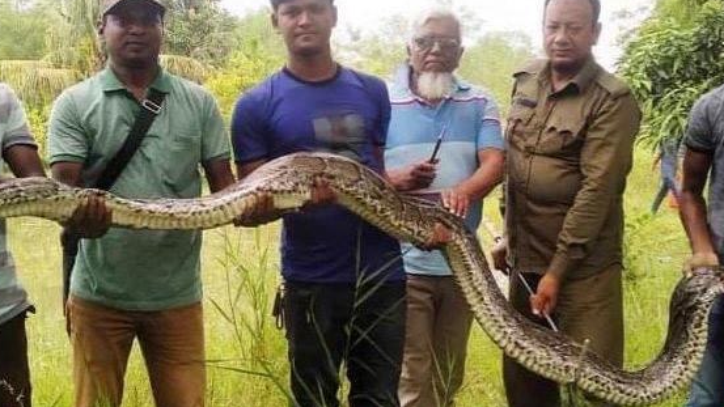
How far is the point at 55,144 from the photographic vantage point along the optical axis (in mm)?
3053

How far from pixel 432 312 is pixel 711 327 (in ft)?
4.36

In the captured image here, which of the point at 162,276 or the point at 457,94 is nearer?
the point at 162,276

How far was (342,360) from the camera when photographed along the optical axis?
127 inches

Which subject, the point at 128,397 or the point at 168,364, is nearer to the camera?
the point at 168,364

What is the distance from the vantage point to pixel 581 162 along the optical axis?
3509 millimetres

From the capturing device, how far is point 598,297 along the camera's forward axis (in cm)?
356

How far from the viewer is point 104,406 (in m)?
2.64

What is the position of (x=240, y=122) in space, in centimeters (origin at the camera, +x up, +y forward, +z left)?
(35, 319, 52)

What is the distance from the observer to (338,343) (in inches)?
124

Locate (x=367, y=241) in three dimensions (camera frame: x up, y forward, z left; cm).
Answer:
(-16, 319, -2)

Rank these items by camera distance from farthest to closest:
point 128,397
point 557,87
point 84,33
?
point 84,33
point 128,397
point 557,87

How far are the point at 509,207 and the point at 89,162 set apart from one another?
2.03 m

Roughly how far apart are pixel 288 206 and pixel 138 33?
1.02 metres

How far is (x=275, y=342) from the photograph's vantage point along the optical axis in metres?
5.16

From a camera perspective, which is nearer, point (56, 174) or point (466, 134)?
point (56, 174)

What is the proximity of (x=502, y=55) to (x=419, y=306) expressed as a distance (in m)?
49.6

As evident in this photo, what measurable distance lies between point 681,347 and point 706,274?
0.38 m

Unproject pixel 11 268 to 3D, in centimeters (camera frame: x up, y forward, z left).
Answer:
(-26, 292, 139)

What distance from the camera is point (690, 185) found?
3.58 meters

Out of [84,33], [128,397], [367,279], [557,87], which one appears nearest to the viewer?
[367,279]

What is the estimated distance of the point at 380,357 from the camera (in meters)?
3.16

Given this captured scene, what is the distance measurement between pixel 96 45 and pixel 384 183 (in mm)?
21280
